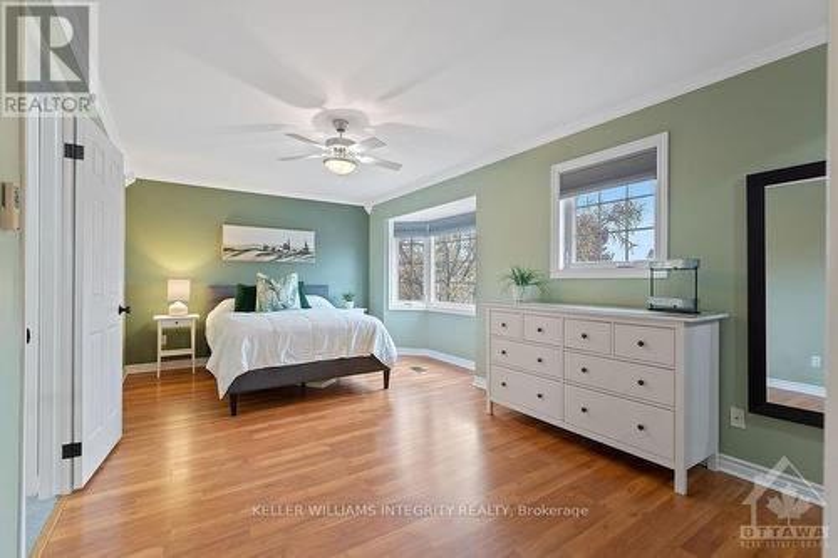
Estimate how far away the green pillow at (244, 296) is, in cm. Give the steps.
Edges: (245, 284), (245, 312)
Actual span ≈ 33.2 cm
Span in the image = 312 - 284 = 28 px
Focal length ≈ 400 px
Distance from the camera = focal length · actual span / span in the image = 400 · 33.2 / 28 = 474.3 cm
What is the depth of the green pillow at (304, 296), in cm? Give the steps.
Edges: (299, 281), (306, 308)
Actual span ≈ 36.2 cm
Span in the image = √((306 - 299)² + (308 - 281)²) = 28 px
Distance from the camera = focal length · actual span / span in the image = 400 · 36.2 / 28 = 517.1 cm
